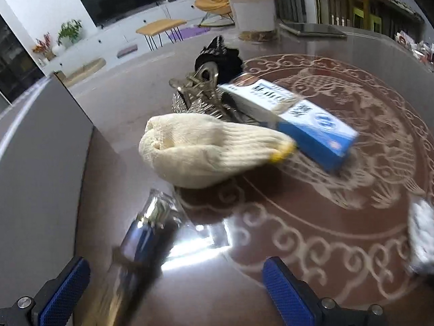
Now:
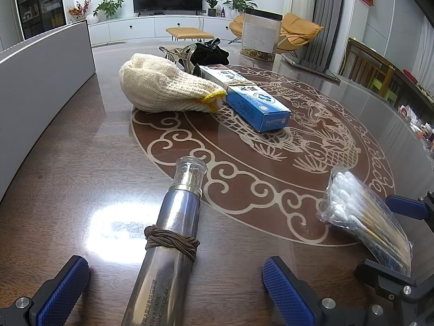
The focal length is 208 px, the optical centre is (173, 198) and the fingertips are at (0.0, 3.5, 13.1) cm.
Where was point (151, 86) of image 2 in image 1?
[202, 170]
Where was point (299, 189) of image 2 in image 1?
[384, 239]
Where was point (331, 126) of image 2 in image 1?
[380, 117]
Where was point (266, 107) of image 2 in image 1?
[337, 142]
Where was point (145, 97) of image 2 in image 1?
[195, 182]
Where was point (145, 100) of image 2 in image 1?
[195, 184]
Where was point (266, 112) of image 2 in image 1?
[338, 151]
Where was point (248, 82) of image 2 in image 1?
[293, 96]
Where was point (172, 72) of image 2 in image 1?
[218, 134]
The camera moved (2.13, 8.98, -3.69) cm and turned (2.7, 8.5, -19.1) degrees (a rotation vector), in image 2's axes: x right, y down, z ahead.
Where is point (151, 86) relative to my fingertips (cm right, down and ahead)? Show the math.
In image 1: (202, 170)
Lens distortion: too large to triangulate
Estimated depth ≈ 16.1 cm
Right of the camera ≈ -1.9 cm
Down from the camera ≈ -9.7 cm
From the fingertips = (right, down, depth) - fingertips = (-1.9, -9.7, 16.1) - (0.0, 3.5, 13.1) = (-1.9, -13.2, 3.0) cm
Between the fingers? no
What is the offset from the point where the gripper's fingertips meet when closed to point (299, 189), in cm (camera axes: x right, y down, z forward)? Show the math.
In image 1: (384, 239)
Lens distortion: too large to triangulate
Estimated depth ≈ 14.8 cm
Right of the camera ≈ 10.3 cm
Down from the camera ≈ -0.7 cm
From the fingertips = (right, down, depth) - fingertips = (10.3, -0.7, 14.8) - (0.0, 3.5, 13.1) = (10.3, -4.2, 1.7) cm
Between the fingers? no
